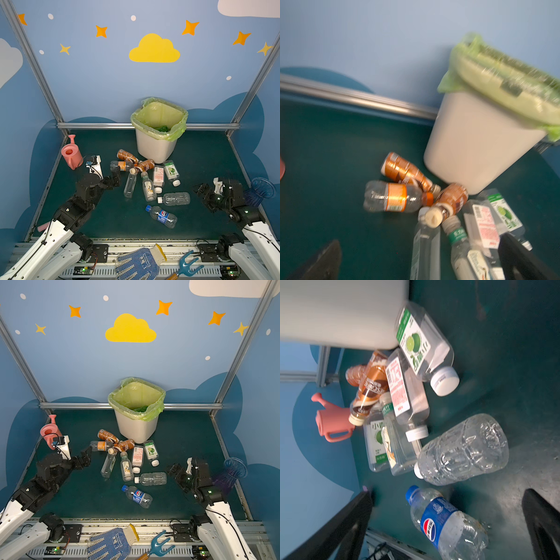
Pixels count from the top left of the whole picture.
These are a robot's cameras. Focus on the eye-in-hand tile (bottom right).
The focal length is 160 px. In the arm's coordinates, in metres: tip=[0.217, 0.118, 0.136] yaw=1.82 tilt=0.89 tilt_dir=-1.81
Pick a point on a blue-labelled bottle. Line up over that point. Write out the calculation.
Blue-labelled bottle: pixel (445, 522)
Where the gripper would land: (521, 448)
Gap right in the picture ≈ -0.079 m
Gap up in the picture ≈ -0.107 m
Picture right, in the arm's axes = (cos(yaw), sin(yaw)) = (cos(1.82), sin(1.82)) = (-0.247, 0.969)
Picture up, in the arm's axes = (-sin(yaw), cos(yaw)) = (-0.969, -0.247)
Move = gap right * picture right + gap up * picture up = -0.079 * (-0.247, 0.969) + (-0.107) * (-0.969, -0.247) = (0.123, -0.050) m
Target = tip + move = (0.217, 0.118) + (0.123, -0.050) = (0.340, 0.068) m
Distance to move = sqrt(0.123^2 + (-0.050)^2) = 0.133 m
Lined up before moving (within 0.02 m)? 0.133 >= 0.02, so no
